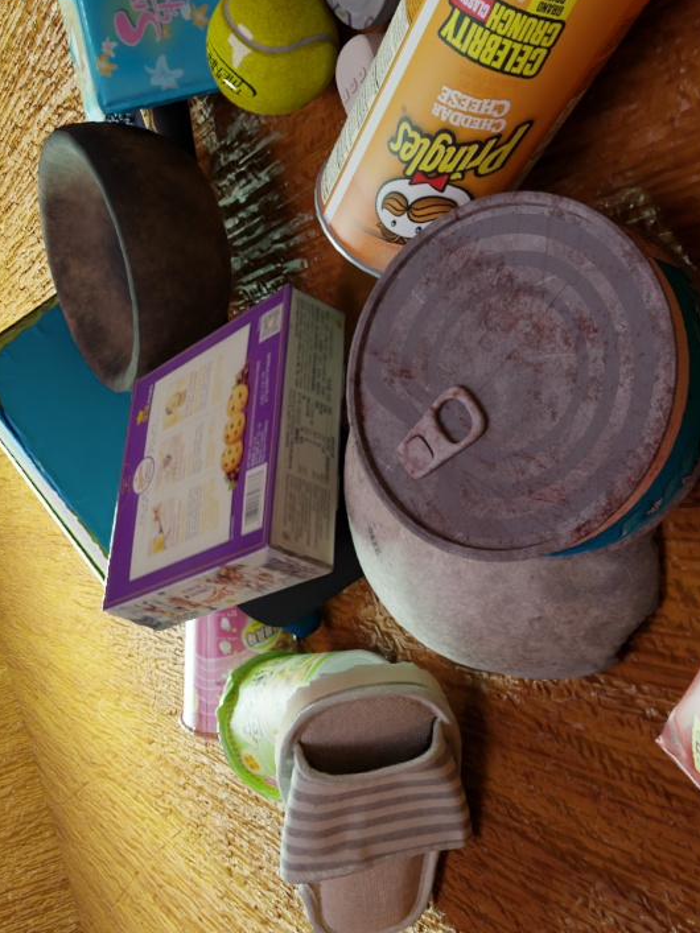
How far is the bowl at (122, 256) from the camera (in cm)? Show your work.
Endpoints: (64, 126), (131, 389)
True size ≈ 16.6 cm
Size in the image = √((131 - 64)² + (389 - 126)²) = 271 px
Focal length ≈ 1210 px
Distance from the camera = focal length · true size / size in the image = 1210 · 16.6 / 271 = 74.1 cm
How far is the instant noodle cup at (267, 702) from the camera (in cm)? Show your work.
Endpoints: (369, 651), (253, 791)
True size ≈ 11.5 cm
Size in the image = √((369 - 253)² + (791 - 651)²) = 182 px
Distance from the camera = focal length · true size / size in the image = 1210 · 11.5 / 182 = 76.5 cm
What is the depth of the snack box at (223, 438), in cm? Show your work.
Endpoints: (256, 304), (234, 606)
True size ≈ 15.7 cm
Size in the image = √((256 - 234)² + (606 - 304)²) = 303 px
Distance from the camera = focal length · true size / size in the image = 1210 · 15.7 / 303 = 62.7 cm
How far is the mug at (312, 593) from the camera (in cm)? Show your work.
Endpoints: (345, 433), (242, 611)
True size ≈ 11.4 cm
Size in the image = √((345 - 242)² + (611 - 433)²) = 206 px
Distance from the camera = focal length · true size / size in the image = 1210 · 11.4 / 206 = 67.0 cm
